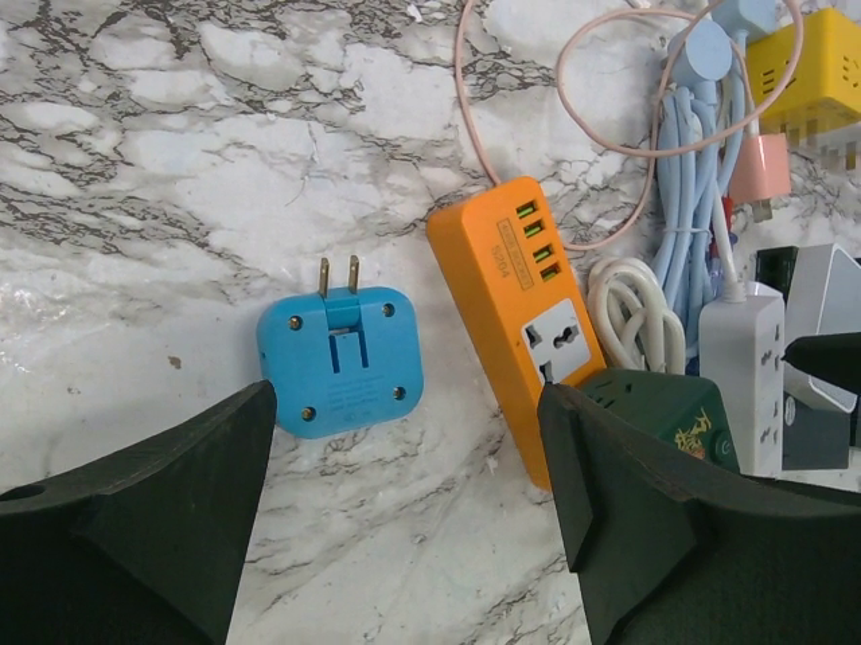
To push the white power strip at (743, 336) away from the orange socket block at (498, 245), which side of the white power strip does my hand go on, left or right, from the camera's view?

left

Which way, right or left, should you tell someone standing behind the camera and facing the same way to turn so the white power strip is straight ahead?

right

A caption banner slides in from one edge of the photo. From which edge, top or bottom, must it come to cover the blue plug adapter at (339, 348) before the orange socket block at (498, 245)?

bottom

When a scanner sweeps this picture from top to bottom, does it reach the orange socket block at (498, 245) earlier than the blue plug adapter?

yes

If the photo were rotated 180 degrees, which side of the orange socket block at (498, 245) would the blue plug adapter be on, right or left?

right

